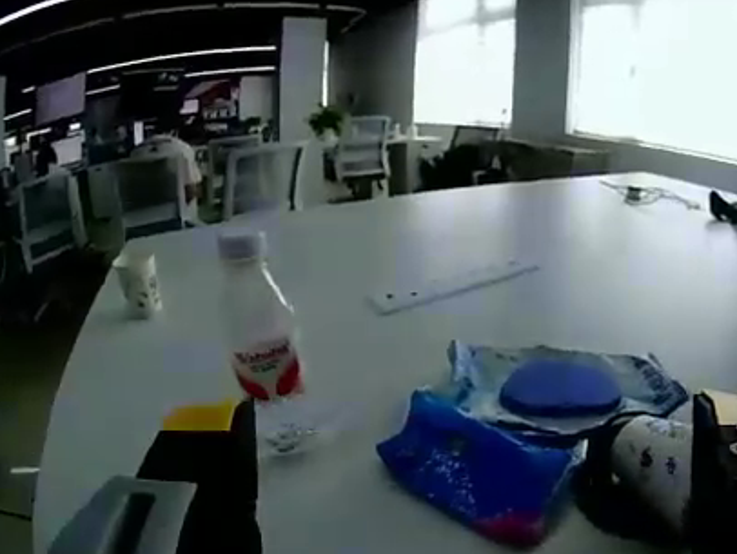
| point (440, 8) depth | 357.6cm |
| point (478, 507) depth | 21.7cm |
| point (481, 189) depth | 118.6cm |
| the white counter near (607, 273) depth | 54.5cm |
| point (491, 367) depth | 35.2cm |
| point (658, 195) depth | 109.5cm |
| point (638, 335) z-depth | 38.0cm |
